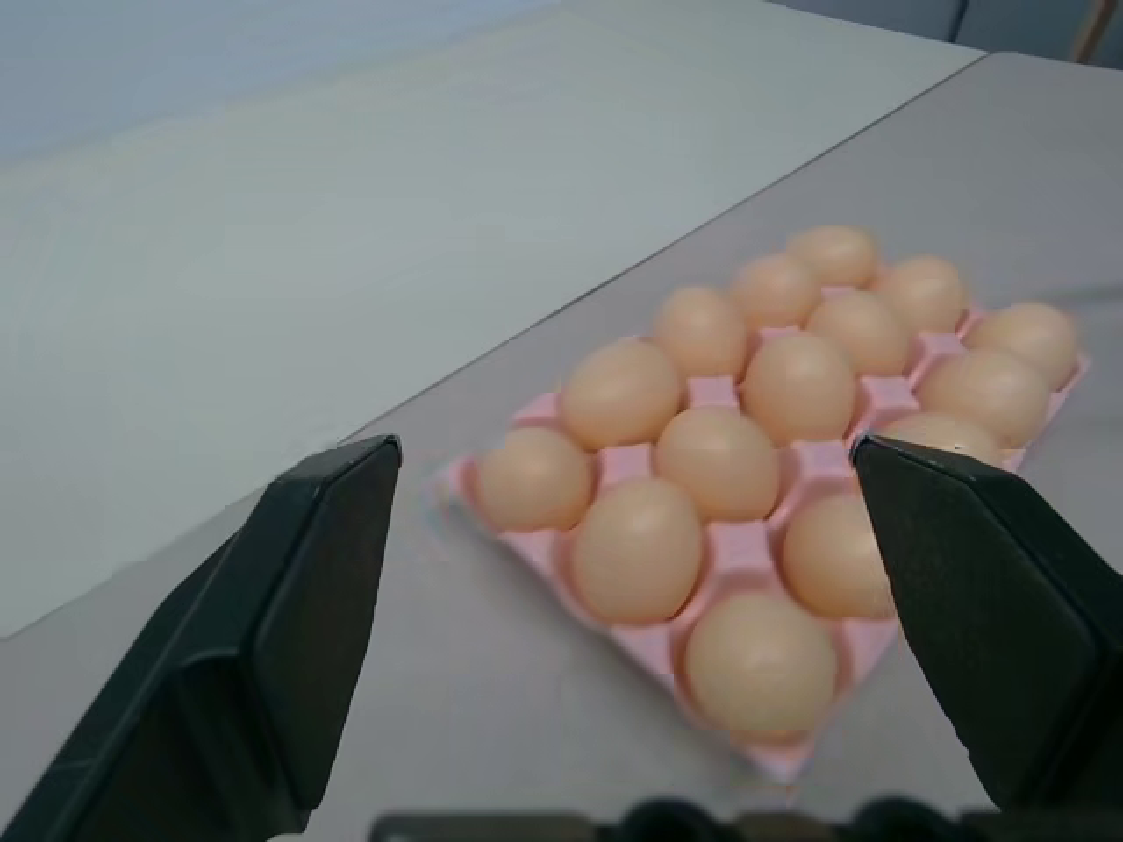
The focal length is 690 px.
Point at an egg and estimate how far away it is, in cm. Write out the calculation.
Pixel: (637, 553)
Edge pixels: (637, 479), (637, 623)
Size in pixels = 623 - 479 = 144 px
True size ≈ 4.0 cm
Distance = focal length * true size / size in pixels = 690 * 4.0 / 144 = 19.2 cm
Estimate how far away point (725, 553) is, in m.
0.196
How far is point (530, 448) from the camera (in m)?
0.209
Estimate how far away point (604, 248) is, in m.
0.375
